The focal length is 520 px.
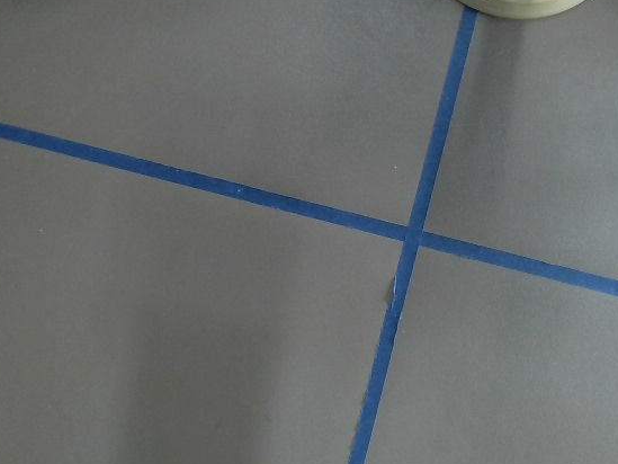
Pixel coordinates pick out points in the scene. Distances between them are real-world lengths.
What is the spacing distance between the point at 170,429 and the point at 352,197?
192mm

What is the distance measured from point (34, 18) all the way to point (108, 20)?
5.1 cm

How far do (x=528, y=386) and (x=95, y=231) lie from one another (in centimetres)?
30.2

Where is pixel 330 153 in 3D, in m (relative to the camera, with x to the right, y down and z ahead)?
(0.014, -0.052, 0.347)

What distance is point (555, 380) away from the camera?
0.338m

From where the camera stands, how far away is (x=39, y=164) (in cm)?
34.6

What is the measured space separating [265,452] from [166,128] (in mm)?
222

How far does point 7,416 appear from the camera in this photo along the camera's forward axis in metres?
0.337

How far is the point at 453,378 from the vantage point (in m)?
0.338

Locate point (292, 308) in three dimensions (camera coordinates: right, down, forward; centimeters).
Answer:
(-1.1, 5.0, 34.1)

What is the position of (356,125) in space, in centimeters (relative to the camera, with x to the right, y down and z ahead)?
(3.2, -7.1, 34.7)

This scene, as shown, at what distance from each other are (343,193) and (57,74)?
20.8cm

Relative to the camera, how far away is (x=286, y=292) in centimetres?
34.2

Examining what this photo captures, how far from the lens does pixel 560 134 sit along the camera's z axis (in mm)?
347

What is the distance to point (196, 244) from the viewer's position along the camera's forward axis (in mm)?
344

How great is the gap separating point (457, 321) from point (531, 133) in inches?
5.30

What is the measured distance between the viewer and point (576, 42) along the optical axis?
0.350m

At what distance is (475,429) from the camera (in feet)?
1.103
